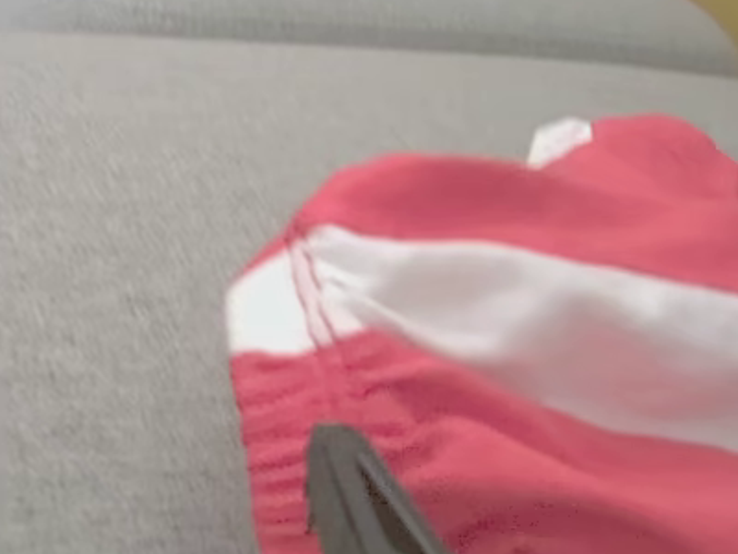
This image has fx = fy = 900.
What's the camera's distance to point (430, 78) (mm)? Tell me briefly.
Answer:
Around 403mm.
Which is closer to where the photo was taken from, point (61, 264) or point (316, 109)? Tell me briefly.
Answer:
Going with point (61, 264).
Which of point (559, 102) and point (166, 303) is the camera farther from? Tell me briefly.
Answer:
Looks like point (559, 102).
